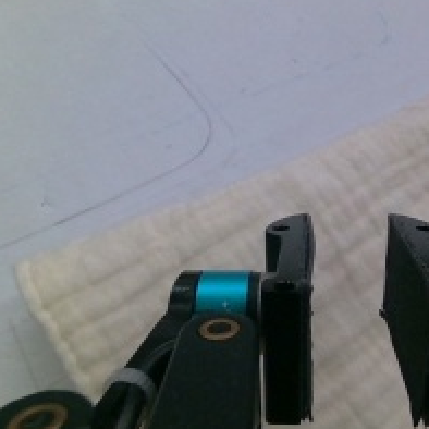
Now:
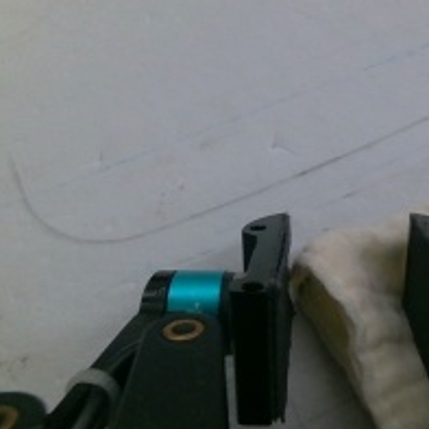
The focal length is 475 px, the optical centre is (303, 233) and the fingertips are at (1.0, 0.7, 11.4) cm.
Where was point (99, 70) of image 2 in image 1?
out of view
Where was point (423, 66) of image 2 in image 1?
[163, 140]
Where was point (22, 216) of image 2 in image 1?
out of view
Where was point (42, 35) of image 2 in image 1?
out of view
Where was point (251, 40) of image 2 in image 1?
[32, 130]
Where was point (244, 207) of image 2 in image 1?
[14, 249]
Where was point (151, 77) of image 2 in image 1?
out of view
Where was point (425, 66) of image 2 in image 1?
[165, 140]
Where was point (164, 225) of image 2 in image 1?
out of view
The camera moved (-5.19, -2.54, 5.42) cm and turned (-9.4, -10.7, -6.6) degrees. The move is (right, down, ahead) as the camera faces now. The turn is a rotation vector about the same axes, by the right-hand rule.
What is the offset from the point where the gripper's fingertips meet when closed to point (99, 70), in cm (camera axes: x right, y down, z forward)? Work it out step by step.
Match in image 1: out of view, so can't triangulate
Estimated depth ≈ 14.3 cm
Right of the camera = (x − centre x) × depth ÷ focal length = (99 − 303) × 14.3 ÷ 475 = -6.1 cm
Down from the camera = (y − centre y) × depth ÷ focal length = (70 − 233) × 14.3 ÷ 475 = -4.9 cm
Offset = (right, down, depth) − fingertips = (-6.1, -4.9, 14.3) − (1.0, 0.7, 11.4) = (-7.1, -5.6, 2.9) cm
Is that point where the fingertips would close? no
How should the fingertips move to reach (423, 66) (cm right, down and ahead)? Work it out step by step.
Match in image 1: (163, 140)
Lens distortion: small
Without the rotation = (163, 140) rotated by (9.4, 10.7, 6.6) degrees = (267, 50)
Parallax in x = 267 − 423 = -156 px
Pixels from centre = 267 − 303 = -36 px
Depth = (focal length × move right − pixels from centre × move ahead) ÷ parallax = (475 × (-5.19) − (-36) × 5.42) ÷ (-156) = (-2465.25 − (-195.12)) ÷ (-156) = -2270.13 ÷ (-156) = 14.6 cm
Right of the camera = (x − centre x) × depth ÷ focal length = (423 − 303) × 14.6 ÷ 475 = 3.7 cm
Down from the camera = (y − centre y) × depth ÷ focal length = (66 − 233) × 14.6 ÷ 475 = -5.1 cm
Offset = (right, down, depth) − fingertips = (3.7, -5.1, 14.6) − (1.0, 0.7, 11.4) = (2.7, -5.8, 3.2) cm
Is that point where the fingertips would close? no
